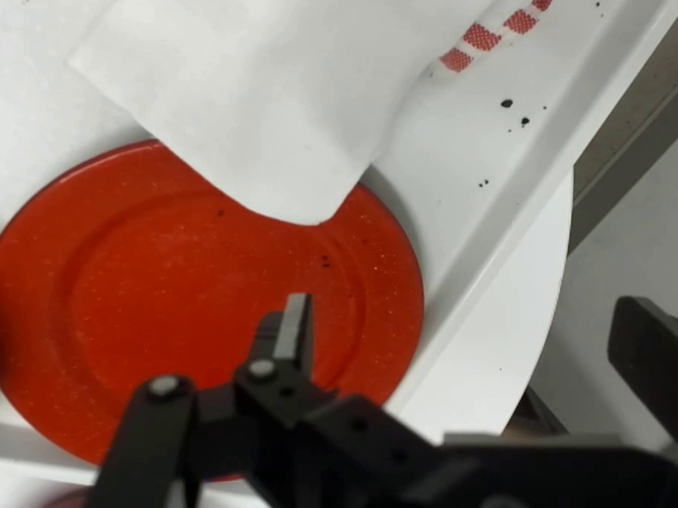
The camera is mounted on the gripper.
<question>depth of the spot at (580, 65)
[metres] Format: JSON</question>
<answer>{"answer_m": 0.314}</answer>
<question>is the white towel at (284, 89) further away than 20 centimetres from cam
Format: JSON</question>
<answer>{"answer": true}</answer>
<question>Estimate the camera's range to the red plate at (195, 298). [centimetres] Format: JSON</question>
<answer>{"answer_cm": 34.4}</answer>
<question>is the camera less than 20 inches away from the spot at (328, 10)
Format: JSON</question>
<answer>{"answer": true}</answer>
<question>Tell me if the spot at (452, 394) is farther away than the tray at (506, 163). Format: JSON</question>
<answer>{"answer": true}</answer>
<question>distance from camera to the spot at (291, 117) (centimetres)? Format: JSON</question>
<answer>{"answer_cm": 26.4}</answer>
